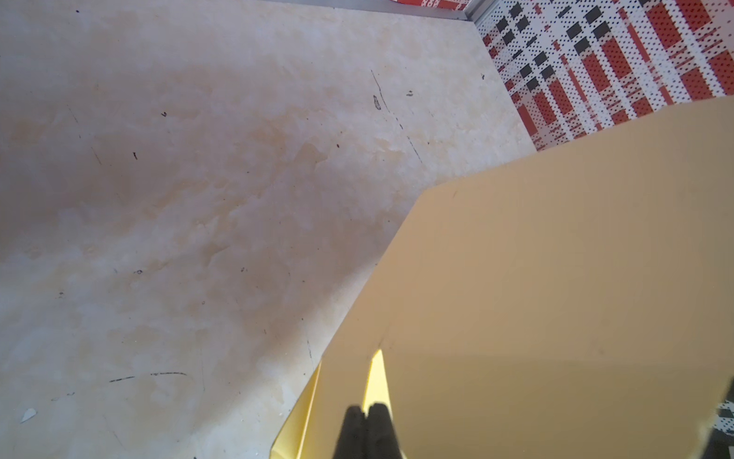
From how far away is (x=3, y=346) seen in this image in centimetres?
19.8

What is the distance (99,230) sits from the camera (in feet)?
0.796

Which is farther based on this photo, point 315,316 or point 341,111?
point 341,111

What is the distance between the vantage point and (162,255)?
25.9 centimetres

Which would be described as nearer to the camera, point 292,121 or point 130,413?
point 130,413

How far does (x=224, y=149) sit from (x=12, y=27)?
0.558 feet

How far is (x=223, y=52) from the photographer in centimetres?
35.0

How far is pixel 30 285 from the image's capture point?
21.4 centimetres

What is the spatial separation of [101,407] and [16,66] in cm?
25.3

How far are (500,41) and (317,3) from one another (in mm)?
462

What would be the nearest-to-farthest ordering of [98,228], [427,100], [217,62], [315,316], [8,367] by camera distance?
1. [8,367]
2. [98,228]
3. [315,316]
4. [217,62]
5. [427,100]

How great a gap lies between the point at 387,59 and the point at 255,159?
282 millimetres

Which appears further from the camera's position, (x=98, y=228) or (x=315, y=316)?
(x=315, y=316)

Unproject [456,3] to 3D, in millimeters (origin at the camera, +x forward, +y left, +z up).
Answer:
(681, -188, 439)

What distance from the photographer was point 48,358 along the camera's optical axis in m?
0.207

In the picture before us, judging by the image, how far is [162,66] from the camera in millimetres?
311

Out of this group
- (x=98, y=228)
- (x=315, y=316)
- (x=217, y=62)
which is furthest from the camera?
(x=217, y=62)

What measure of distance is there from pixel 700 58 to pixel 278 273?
2.351 ft

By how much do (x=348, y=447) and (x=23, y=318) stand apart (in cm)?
26.1

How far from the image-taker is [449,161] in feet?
1.642

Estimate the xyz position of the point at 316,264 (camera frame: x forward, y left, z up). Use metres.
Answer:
(0.328, 0.052, -0.035)

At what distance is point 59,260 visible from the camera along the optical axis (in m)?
0.225

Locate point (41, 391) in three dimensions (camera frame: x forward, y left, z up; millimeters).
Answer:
(200, 211, -99)
